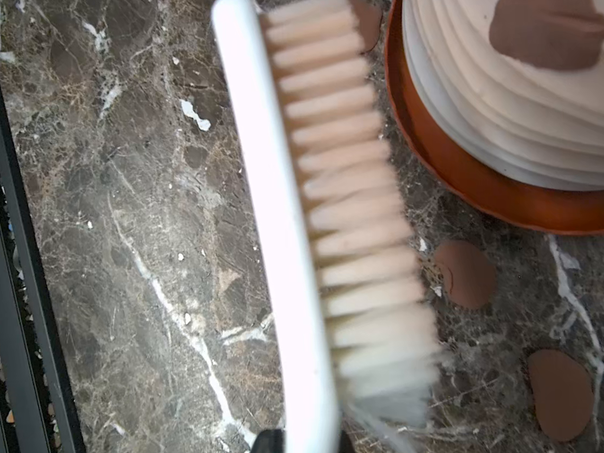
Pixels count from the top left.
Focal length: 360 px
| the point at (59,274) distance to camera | 25.8cm |
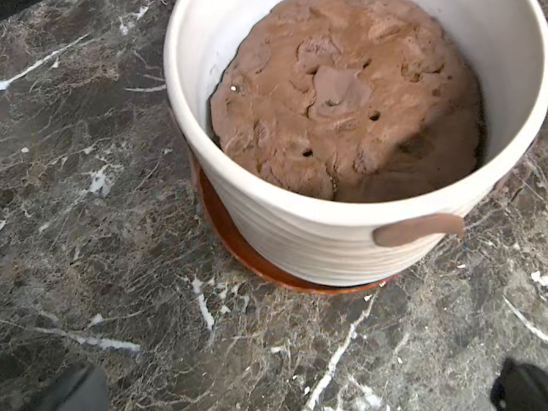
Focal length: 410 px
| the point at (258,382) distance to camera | 31.7cm |
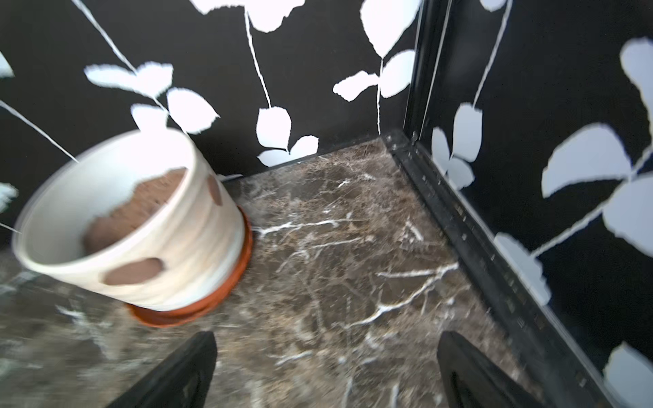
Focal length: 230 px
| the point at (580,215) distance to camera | 27.1cm |
